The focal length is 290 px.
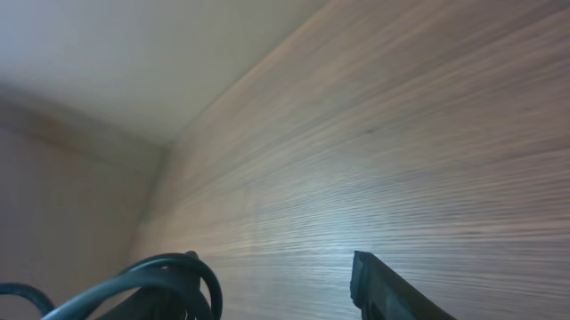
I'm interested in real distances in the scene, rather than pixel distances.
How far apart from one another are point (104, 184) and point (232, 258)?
656mm

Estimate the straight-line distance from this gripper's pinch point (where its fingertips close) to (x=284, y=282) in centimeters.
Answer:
22.7

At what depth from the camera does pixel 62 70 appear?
28.16 inches

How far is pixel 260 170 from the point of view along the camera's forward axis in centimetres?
42.4

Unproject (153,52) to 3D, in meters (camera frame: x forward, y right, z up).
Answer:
(0.624, -0.279, 0.232)

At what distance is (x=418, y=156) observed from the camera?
0.24 metres

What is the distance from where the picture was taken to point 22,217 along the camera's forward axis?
2.378 feet

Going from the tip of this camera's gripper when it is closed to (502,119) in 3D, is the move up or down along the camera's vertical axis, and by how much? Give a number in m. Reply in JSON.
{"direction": "up", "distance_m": 0.062}

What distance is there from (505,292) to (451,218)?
0.05m

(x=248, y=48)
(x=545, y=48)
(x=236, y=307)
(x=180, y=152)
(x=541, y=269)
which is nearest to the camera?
(x=541, y=269)

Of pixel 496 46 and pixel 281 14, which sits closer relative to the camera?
pixel 496 46

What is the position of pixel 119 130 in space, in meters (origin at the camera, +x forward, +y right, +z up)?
(0.930, -0.526, 0.094)

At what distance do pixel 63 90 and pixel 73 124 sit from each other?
11.2 cm

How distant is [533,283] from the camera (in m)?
0.15

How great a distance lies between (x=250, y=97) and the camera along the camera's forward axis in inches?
21.95

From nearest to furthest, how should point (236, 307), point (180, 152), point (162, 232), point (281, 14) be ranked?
point (236, 307) → point (281, 14) → point (162, 232) → point (180, 152)

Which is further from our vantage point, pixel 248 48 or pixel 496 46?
pixel 248 48

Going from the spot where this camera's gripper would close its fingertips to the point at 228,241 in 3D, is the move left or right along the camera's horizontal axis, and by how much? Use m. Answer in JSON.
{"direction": "left", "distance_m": 0.078}

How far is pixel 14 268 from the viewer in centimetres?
68.8

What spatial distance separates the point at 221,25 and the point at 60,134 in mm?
631

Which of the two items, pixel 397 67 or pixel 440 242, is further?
pixel 397 67

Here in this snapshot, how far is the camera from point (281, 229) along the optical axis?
0.34 m

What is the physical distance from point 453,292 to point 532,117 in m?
0.12

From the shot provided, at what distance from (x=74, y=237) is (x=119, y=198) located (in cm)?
15.1

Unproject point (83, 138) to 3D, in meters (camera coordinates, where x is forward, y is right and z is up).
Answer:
(0.860, -0.597, 0.063)

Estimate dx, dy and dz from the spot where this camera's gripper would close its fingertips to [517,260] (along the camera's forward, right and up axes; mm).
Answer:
(69, 135, -24)

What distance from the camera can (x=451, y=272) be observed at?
18.7 centimetres
